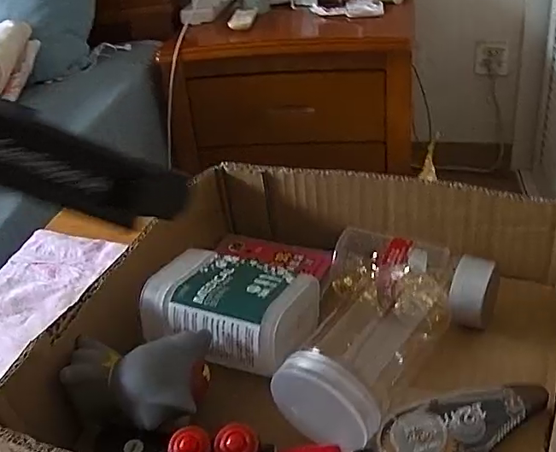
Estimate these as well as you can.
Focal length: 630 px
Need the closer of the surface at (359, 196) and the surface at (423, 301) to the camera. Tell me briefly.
The surface at (423, 301) is nearer.
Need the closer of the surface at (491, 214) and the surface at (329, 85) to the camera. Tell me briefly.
The surface at (491, 214) is nearer.
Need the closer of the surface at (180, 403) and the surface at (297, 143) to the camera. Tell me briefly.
The surface at (180, 403) is nearer.
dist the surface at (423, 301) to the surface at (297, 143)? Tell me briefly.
Roughly 92.1 cm.
